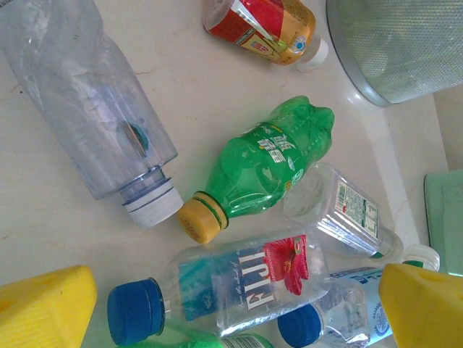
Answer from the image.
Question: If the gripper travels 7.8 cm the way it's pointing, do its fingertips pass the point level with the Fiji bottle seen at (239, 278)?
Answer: Yes

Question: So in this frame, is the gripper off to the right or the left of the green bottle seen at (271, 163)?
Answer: Left

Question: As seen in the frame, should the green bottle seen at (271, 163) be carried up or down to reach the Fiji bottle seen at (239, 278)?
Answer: Down

